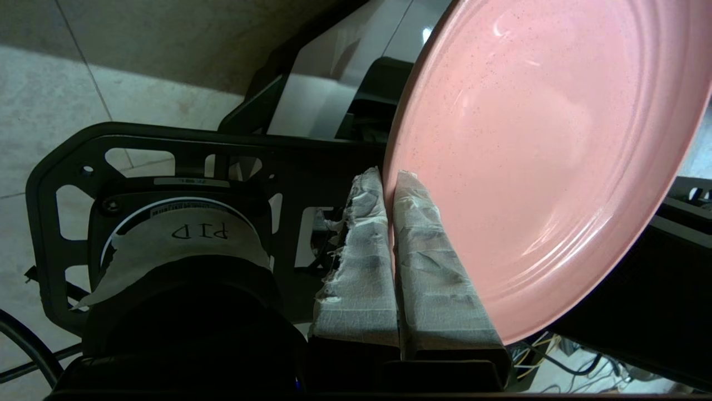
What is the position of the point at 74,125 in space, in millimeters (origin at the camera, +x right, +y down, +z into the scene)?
(-448, -131, 571)

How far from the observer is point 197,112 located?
2.107 feet

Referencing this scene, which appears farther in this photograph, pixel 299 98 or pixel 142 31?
pixel 142 31

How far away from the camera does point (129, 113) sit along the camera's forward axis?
1.957 ft

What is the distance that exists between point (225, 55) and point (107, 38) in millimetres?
172

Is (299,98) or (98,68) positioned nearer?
(299,98)

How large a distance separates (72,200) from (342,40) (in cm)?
54.3

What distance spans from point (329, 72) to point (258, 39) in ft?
0.923

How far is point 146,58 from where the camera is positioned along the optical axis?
575 mm

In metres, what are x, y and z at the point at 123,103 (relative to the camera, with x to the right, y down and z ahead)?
(-0.379, -0.169, 0.586)

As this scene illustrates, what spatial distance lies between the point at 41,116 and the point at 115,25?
0.586ft

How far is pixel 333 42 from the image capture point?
43.4 cm

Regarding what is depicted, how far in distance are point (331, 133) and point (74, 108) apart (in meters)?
0.419

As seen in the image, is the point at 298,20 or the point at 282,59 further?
the point at 298,20

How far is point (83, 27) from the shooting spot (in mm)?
524

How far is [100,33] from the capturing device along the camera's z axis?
1.756 feet

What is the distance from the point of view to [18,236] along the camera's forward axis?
61.1 centimetres

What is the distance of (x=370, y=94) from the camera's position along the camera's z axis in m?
0.476

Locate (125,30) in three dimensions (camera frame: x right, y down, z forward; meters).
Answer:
(-0.351, -0.271, 0.549)

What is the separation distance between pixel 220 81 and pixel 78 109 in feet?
0.729

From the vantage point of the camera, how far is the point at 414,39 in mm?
462
